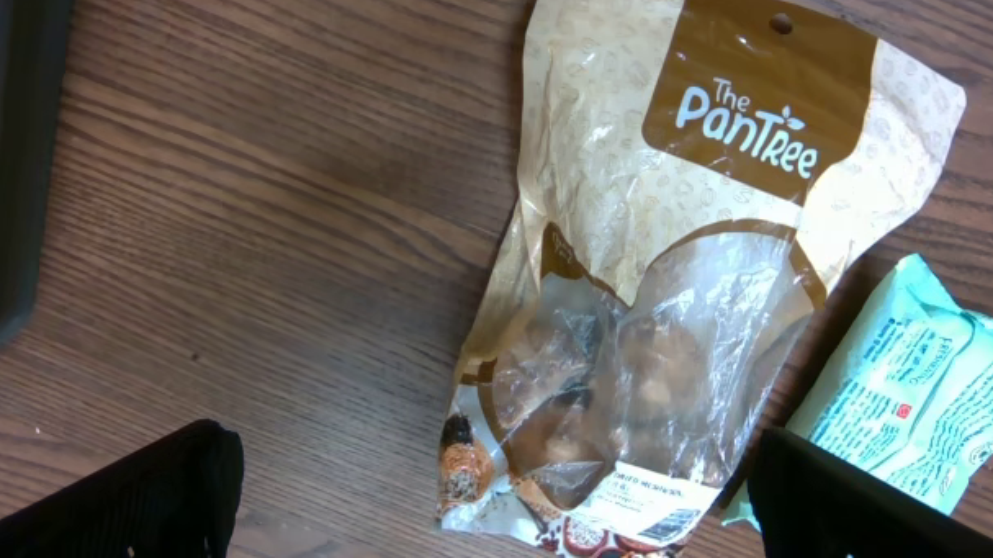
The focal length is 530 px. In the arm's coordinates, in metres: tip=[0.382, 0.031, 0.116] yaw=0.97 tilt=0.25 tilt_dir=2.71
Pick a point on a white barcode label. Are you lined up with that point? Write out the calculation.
White barcode label: at (666, 506)
Where the gripper would land: (495, 291)
Gap right in the picture ≈ 0.064 m
Gap up in the picture ≈ -0.072 m
Picture right, in the arm's axes = (cos(yaw), sin(yaw)) = (cos(0.97), sin(0.97)) = (0.565, 0.825)
Picture up, in the arm's axes = (-sin(yaw), cos(yaw)) = (-0.825, 0.565)
Move = gap right × picture right + gap up × picture up = 0.064 × (0.565, 0.825) + (-0.072) × (-0.825, 0.565) = (0.096, 0.012) m
Target = tip + move = (0.382, 0.031) + (0.096, 0.012) = (0.478, 0.043) m
Length of the move = √(0.096² + 0.012²) = 0.097 m
Lined up (within 0.02 m)? 0.097 ≥ 0.02, so no
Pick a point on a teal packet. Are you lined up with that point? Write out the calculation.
Teal packet: at (920, 385)
Where the gripper would land: (495, 291)
Gap right in the picture ≈ 0.154 m
Gap up in the picture ≈ -0.027 m
Picture right, in the arm's axes = (cos(yaw), sin(yaw)) = (cos(0.97), sin(0.97)) = (0.565, 0.825)
Picture up, in the arm's axes = (-sin(yaw), cos(yaw)) = (-0.825, 0.565)
Move = gap right × picture right + gap up × picture up = 0.154 × (0.565, 0.825) + (-0.027) × (-0.825, 0.565) = (0.109, 0.112) m
Target = tip + move = (0.382, 0.031) + (0.109, 0.112) = (0.491, 0.143) m
Length of the move = √(0.109² + 0.112²) = 0.156 m
Lined up (within 0.02 m)? 0.156 ≥ 0.02, so no
